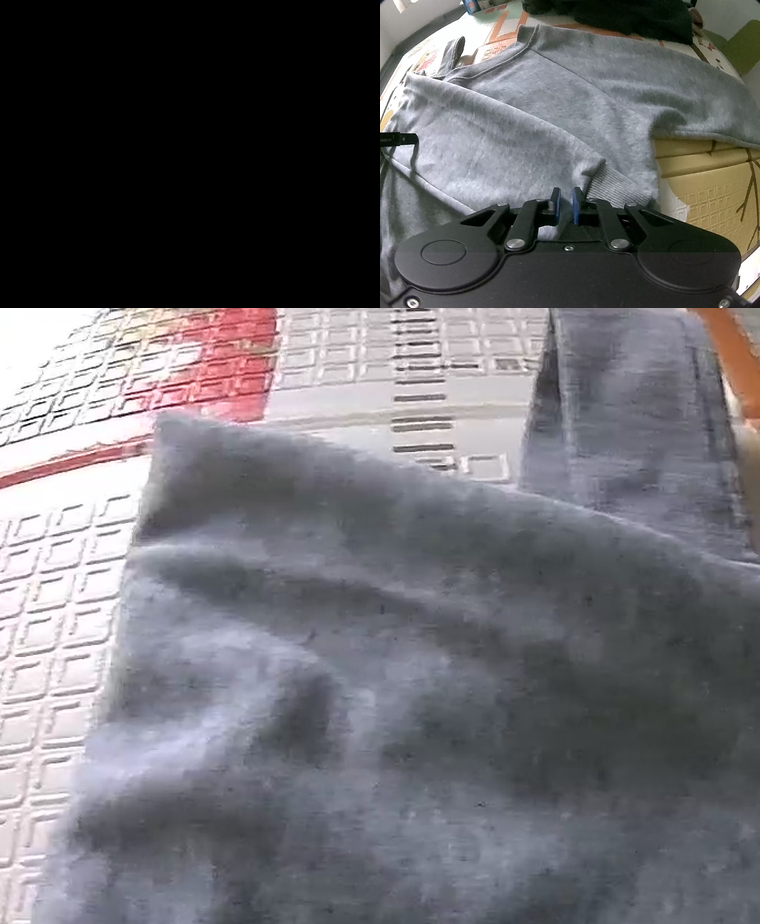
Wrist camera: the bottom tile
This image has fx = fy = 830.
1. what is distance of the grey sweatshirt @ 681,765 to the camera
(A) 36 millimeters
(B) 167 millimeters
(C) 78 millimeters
B
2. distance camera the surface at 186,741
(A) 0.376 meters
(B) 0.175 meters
B
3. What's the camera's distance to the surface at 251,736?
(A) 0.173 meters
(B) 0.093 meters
A
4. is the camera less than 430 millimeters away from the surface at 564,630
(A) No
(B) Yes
B
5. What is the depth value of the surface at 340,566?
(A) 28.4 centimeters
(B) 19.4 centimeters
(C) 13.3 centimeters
B
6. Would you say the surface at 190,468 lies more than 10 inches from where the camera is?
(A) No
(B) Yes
A
